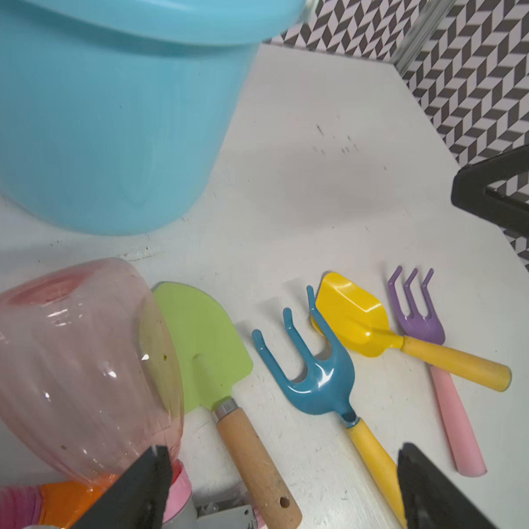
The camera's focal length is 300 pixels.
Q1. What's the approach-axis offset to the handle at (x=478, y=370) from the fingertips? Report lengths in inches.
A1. 6.0

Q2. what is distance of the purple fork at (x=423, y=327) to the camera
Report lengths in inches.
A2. 13.7

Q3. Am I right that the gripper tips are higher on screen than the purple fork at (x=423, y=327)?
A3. no

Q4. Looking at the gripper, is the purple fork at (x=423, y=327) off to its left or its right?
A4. right

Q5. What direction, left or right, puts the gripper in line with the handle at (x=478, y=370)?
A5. right

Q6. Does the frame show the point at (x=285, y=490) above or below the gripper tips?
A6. below

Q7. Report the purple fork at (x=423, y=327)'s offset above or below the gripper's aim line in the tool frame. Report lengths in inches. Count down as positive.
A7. 4.5

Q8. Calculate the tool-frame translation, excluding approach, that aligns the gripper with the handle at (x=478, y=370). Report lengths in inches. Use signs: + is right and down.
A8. 8.0, 4.3

